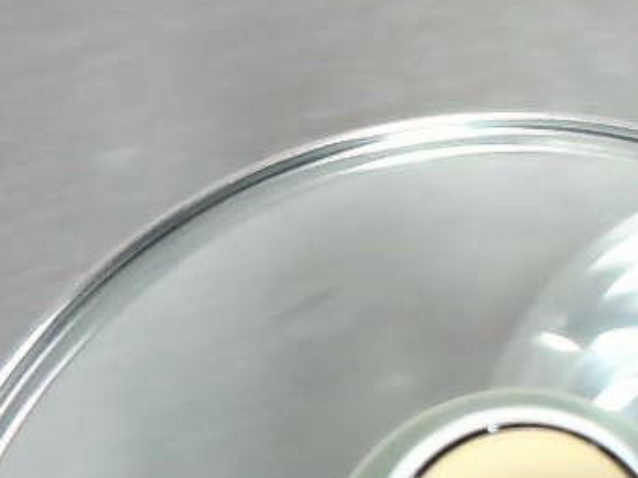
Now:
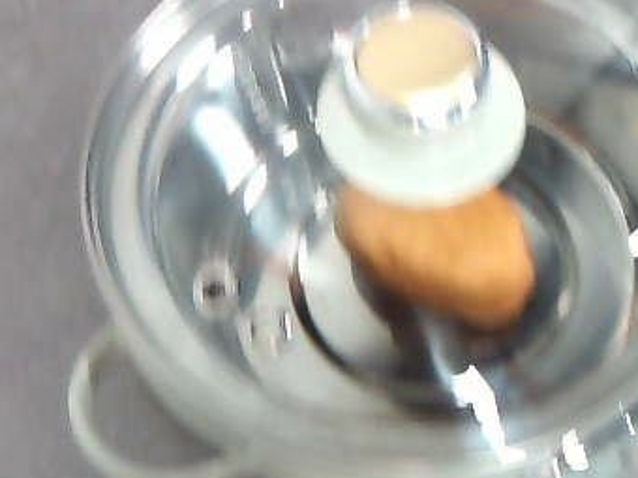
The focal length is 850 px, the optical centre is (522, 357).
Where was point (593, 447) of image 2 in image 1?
out of view
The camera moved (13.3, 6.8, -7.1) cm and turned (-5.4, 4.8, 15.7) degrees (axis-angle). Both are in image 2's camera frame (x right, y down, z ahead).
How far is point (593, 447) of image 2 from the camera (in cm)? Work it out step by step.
Match in image 1: out of view, so can't triangulate
Depth by eye ≈ 30.1 cm
